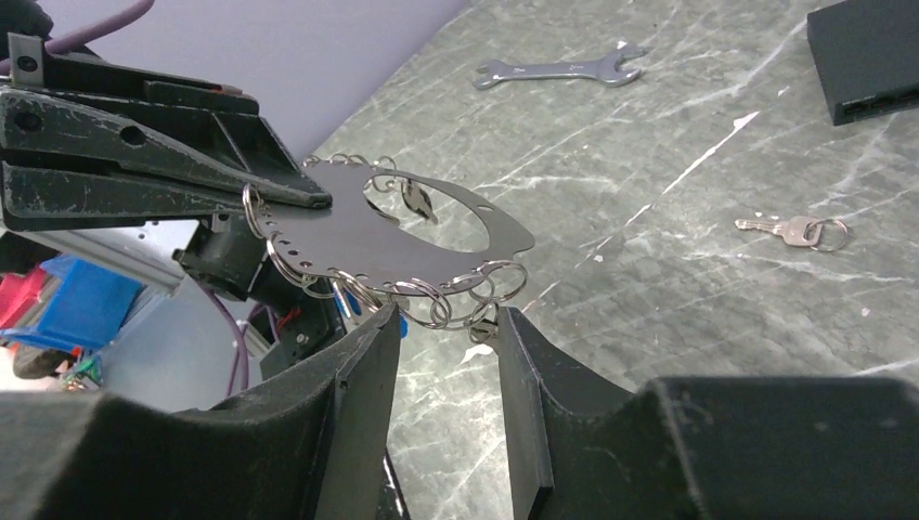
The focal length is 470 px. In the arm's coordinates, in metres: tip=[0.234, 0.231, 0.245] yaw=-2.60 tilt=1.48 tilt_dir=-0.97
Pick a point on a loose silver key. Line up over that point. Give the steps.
Loose silver key: at (797, 230)
Going straight down, the gripper lands at: (641, 451)
Offset right in the image ≈ 0.135 m
Offset up in the image ≈ 0.130 m
Image right, in the arm's axes = (cos(yaw), sin(yaw)) = (cos(-2.60), sin(-2.60)) = (-0.857, -0.516)
Image up, in the arm's axes = (-sin(yaw), cos(yaw)) = (0.516, -0.857)
Move = offset right × image right + offset up × image up = 0.135 × (-0.857, -0.516) + 0.130 × (0.516, -0.857) = (-0.049, -0.181) m
New position = tip + move = (0.234, 0.231) + (-0.049, -0.181) = (0.185, 0.050) m
Length of the move = √((-0.049)² + (-0.181)²) = 0.188 m
Already lined up (within 0.02 m)? 0.188 ≥ 0.02, so no
